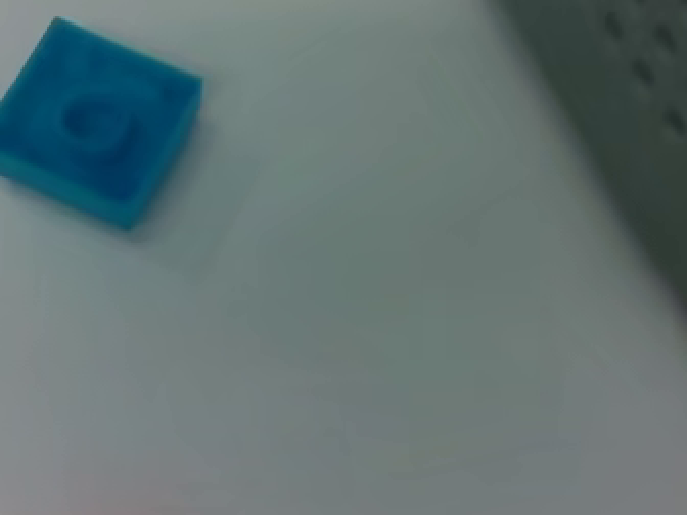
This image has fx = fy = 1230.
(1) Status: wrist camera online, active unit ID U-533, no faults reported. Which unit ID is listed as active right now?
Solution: U-533
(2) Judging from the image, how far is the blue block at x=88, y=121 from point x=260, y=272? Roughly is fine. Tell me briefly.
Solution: Around 4 cm, point to point.
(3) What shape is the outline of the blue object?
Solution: Roughly square
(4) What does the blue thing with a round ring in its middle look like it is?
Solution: A toy building brick, hollow side up
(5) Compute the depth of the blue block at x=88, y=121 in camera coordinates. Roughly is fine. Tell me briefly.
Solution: Somewhere near 23 cm.
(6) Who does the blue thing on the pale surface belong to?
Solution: I can't tell from the photo who owns it.
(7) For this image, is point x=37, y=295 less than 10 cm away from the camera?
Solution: No.
